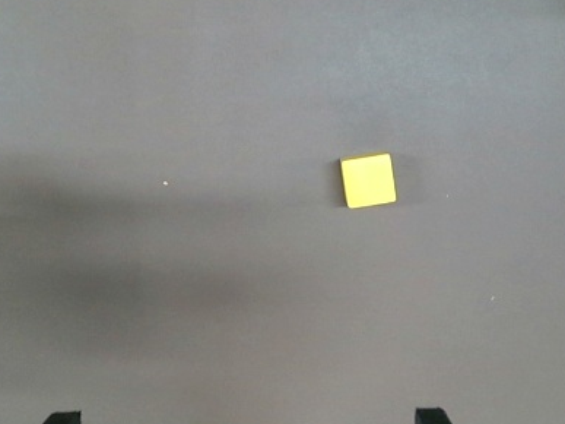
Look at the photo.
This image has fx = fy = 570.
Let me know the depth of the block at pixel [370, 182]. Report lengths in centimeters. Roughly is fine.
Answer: 57 cm, roughly.
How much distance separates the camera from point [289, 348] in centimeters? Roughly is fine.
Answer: Roughly 66 cm from the viewpoint.
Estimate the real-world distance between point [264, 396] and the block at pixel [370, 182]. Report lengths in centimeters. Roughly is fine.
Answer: About 29 cm.
